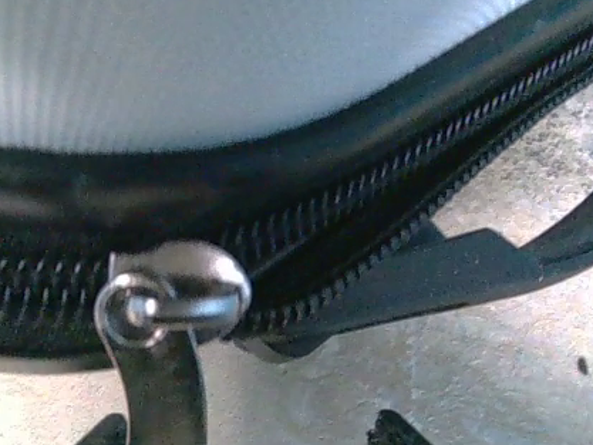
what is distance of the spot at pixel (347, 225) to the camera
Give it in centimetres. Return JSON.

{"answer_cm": 7.5}

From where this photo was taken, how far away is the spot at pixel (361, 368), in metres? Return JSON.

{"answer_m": 0.168}

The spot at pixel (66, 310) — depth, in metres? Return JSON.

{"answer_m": 0.059}

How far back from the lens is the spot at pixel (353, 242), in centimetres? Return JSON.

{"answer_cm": 7.5}

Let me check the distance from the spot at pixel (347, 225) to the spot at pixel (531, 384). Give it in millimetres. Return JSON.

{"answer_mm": 137}

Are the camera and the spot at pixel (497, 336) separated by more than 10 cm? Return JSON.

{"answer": true}

